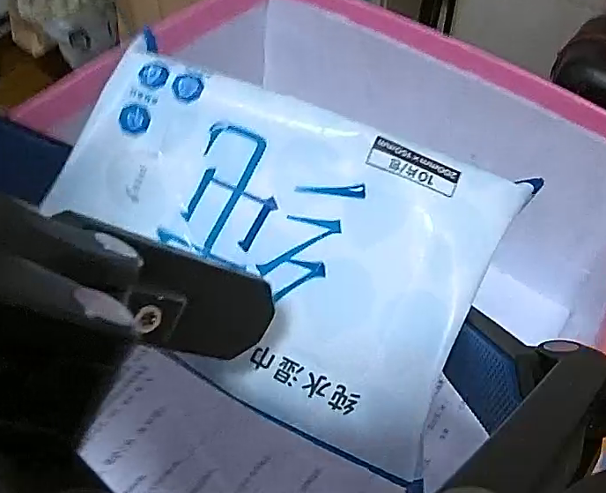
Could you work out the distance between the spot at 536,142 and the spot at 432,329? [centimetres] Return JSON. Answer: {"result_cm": 16.6}
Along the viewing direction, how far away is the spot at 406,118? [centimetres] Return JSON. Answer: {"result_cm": 30.6}
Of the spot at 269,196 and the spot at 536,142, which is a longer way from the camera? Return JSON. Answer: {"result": "spot at 536,142"}
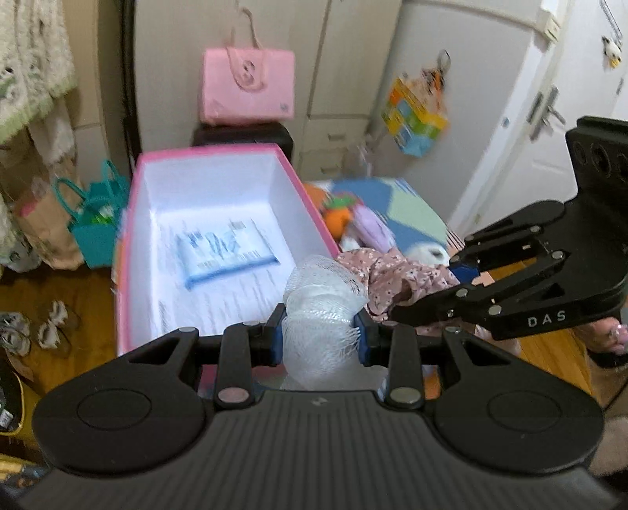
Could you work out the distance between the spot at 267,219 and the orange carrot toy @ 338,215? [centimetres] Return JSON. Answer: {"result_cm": 11.1}
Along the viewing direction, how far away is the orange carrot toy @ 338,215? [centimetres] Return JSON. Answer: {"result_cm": 44.5}
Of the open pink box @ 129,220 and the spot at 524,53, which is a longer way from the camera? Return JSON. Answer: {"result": "spot at 524,53"}
